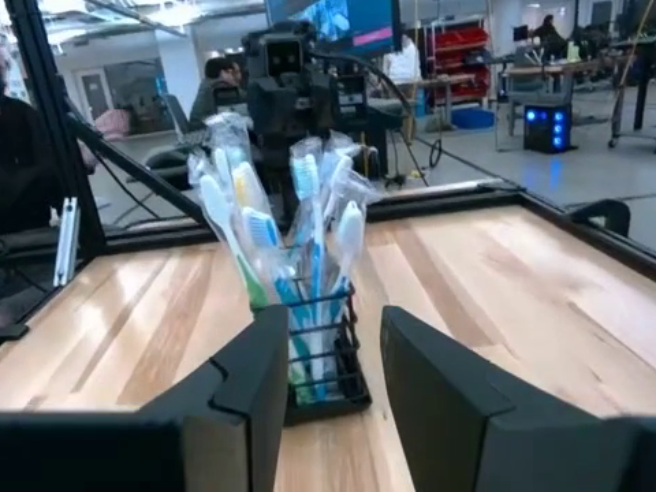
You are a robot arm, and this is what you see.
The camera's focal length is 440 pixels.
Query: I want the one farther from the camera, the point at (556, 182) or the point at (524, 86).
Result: the point at (524, 86)
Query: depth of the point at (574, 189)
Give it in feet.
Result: 11.7ft
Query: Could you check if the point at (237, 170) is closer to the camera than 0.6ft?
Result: nope
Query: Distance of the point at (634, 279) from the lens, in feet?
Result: 1.6ft
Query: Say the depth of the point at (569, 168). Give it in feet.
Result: 13.5ft
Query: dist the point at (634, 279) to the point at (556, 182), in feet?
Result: 12.0ft
